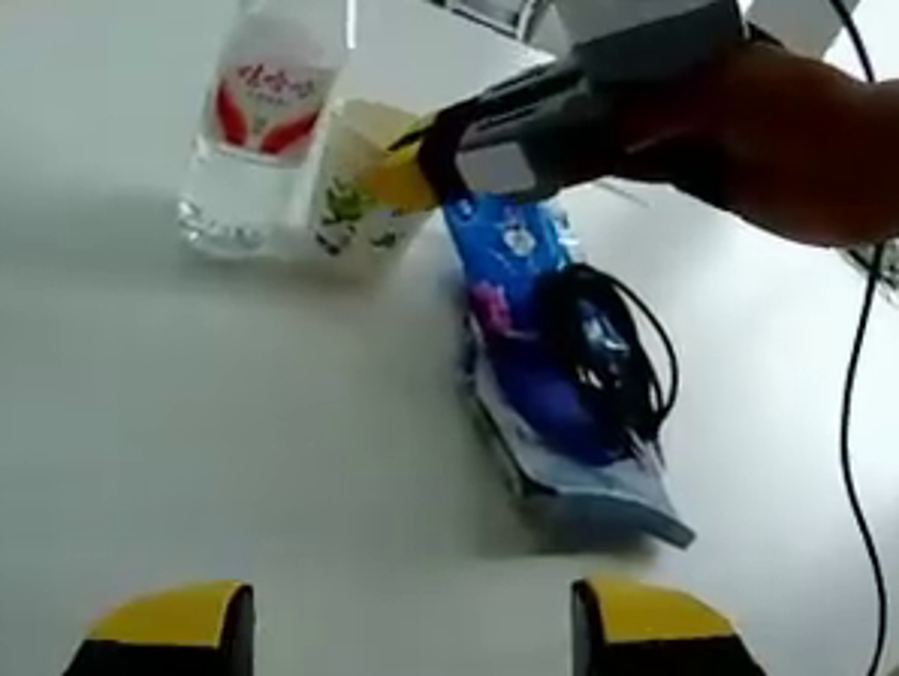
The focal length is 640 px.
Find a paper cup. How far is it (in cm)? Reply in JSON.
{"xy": [357, 230], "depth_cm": 31.6}
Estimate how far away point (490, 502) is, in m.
0.265
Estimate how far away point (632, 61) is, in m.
0.200
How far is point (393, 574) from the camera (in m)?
0.218
